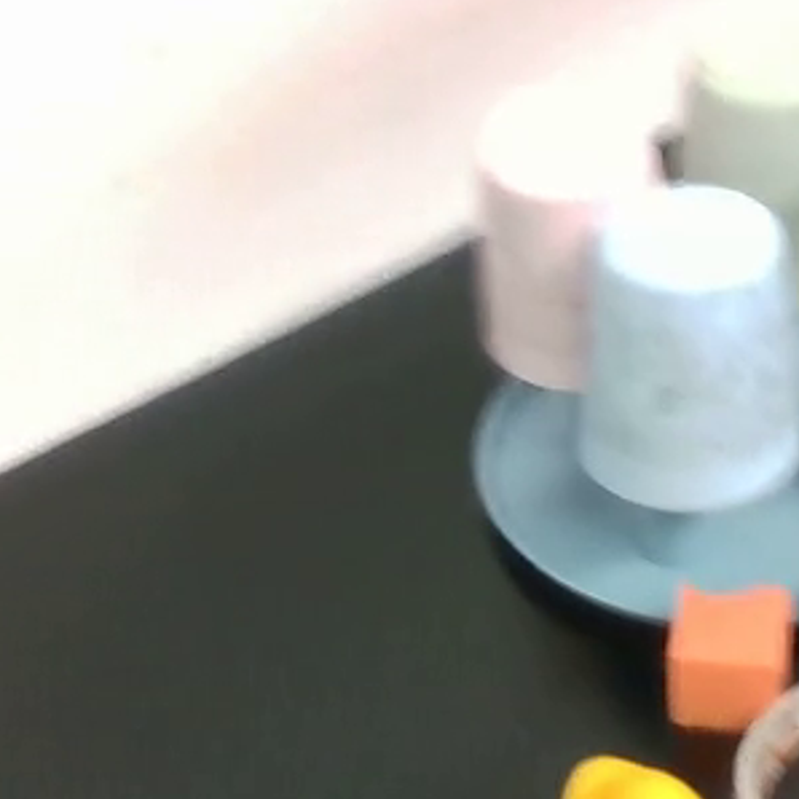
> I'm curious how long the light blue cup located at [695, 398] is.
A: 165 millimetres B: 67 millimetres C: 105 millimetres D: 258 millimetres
C
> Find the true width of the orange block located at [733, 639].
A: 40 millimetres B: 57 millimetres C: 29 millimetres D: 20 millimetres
A
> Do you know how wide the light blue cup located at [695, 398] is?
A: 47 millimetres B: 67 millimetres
B
